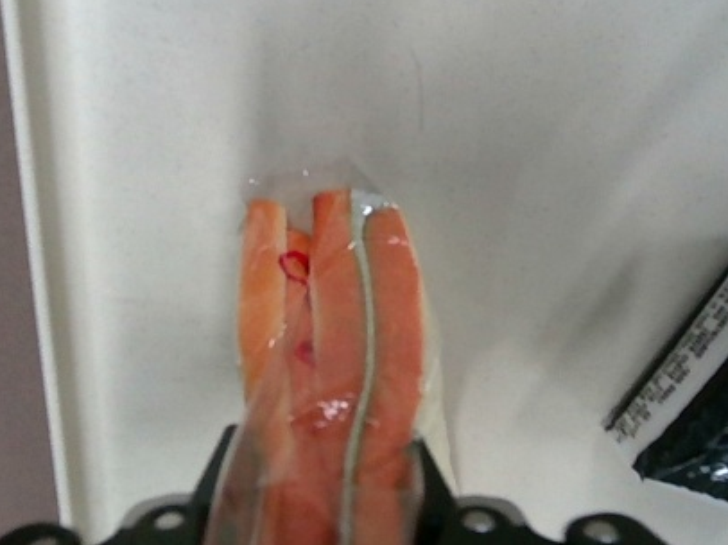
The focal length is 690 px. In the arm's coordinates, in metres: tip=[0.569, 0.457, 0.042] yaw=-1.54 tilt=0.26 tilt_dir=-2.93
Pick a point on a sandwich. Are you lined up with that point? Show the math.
Sandwich: pixel (330, 309)
Spot straight below the gripper: (330, 456)
Offset right in the picture ~ 0.001 m
Offset up in the picture ~ 0.026 m
Picture right, in the arm's axes = (cos(yaw), sin(yaw)) = (cos(-1.54), sin(-1.54)) = (0.031, -1.000)
Picture up, in the arm's axes = (-sin(yaw), cos(yaw)) = (1.000, 0.031)
Move = offset right * picture right + offset up * picture up = 0.001 * (0.031, -1.000) + 0.026 * (1.000, 0.031) = (0.026, 0.000) m
New position = tip + move = (0.569, 0.457) + (0.026, 0.000) = (0.595, 0.457) m
Length of the move = sqrt(0.026**2 + 0.000**2) = 0.026 m
Lined up (within 0.02 m)? 0.026 >= 0.02, so no
